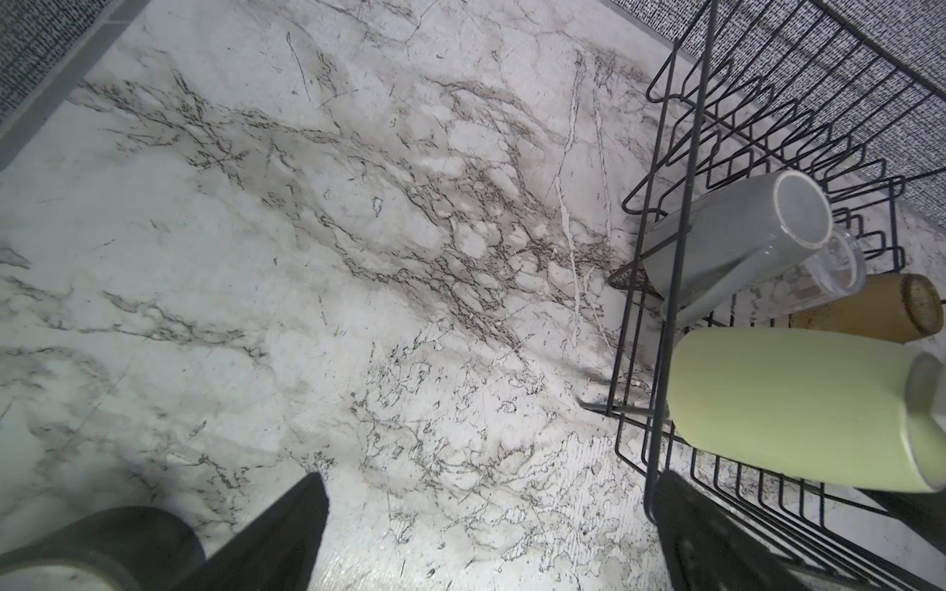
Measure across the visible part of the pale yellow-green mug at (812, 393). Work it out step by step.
True size: about 7.3 cm
Opposite edges: (800, 477), (822, 331)
Size in the image = sqrt((822 - 800)^2 + (477 - 331)^2) = 148 px
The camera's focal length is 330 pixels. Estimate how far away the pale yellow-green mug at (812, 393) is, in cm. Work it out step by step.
Distance from the camera = focal length * true size / size in the image = 330 * 7.3 / 148 = 16.3 cm
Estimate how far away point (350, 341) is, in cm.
24.2
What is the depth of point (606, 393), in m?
0.292
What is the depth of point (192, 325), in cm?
21.7
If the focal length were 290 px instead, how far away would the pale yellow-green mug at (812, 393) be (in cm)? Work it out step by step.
Distance from the camera = focal length * true size / size in the image = 290 * 7.3 / 148 = 14.3 cm
